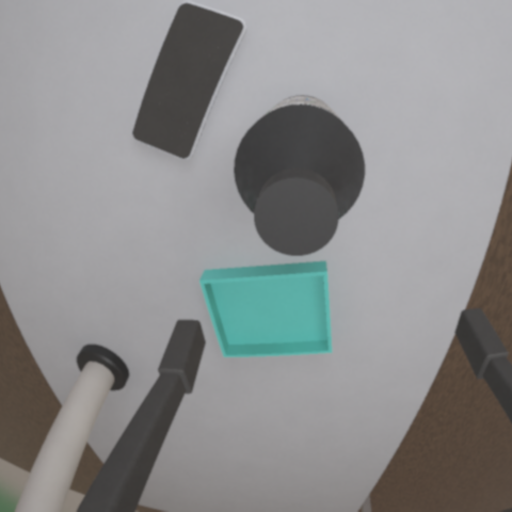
The tray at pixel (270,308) is at a depth of 0.391 metres.
The separation between the fingertips and the phone measures 0.260 metres.
To point right at the bottle, I need to shift 0.012 metres to the left and 0.042 metres up.
